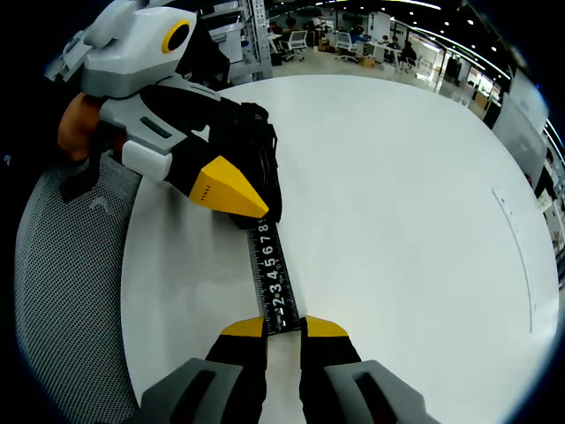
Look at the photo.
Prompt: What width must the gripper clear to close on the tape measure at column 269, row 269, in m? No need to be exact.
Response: 0.02 meters.

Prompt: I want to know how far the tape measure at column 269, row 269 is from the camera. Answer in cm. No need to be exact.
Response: 13 centimeters.

